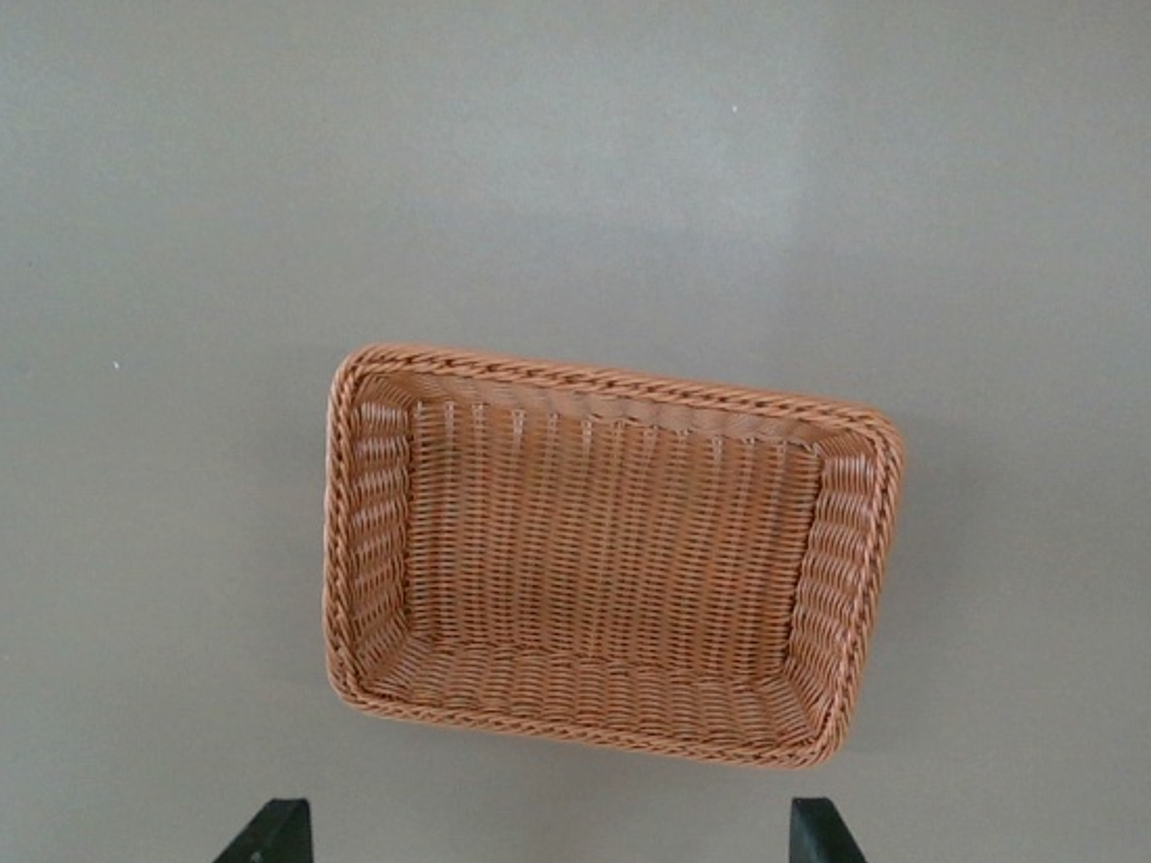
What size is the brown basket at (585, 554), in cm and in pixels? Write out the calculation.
True size ≈ 34.1 cm
Edge pixels: (327, 519), (875, 594)
Size in pixels = √((875 − 327)² + (594 − 519)²) = 553 px
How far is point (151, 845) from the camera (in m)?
0.646
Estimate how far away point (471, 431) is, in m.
0.537
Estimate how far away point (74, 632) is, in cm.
59.8
